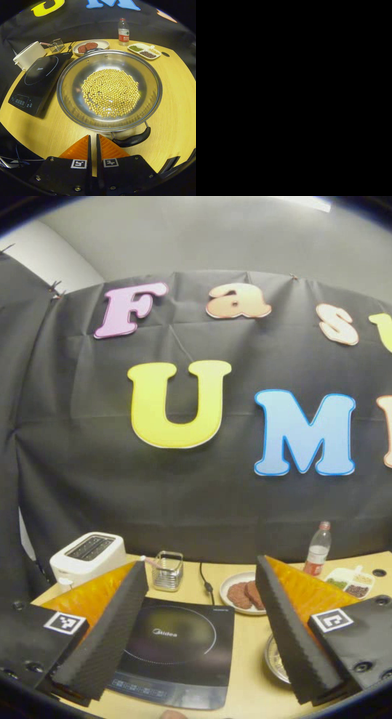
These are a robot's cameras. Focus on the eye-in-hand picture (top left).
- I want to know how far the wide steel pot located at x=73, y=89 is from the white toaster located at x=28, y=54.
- about 438 mm
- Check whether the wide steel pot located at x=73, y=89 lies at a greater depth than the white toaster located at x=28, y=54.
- no
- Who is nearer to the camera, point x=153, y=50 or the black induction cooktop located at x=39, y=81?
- the black induction cooktop located at x=39, y=81
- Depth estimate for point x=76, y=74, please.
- about 258 mm
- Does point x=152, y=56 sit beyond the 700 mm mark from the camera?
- no
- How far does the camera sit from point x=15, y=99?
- about 238 mm
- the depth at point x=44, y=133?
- about 217 mm
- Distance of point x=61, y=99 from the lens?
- about 189 mm
